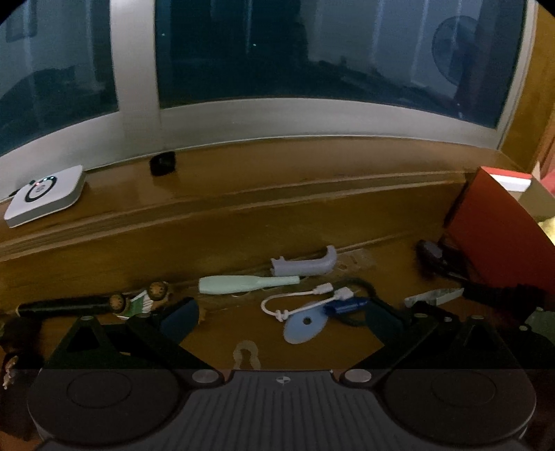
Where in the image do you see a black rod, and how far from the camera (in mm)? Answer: (66, 305), 187 millimeters
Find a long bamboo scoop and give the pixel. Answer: Long bamboo scoop not visible.
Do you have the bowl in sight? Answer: No.
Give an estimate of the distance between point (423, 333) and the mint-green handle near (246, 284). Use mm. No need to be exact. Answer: ~184 millimeters.
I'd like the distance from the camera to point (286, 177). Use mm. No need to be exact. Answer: ~225 millimeters.
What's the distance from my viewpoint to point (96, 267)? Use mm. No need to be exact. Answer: ~186 millimeters.
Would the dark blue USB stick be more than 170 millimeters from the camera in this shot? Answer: Yes.
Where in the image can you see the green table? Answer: No green table in this image.
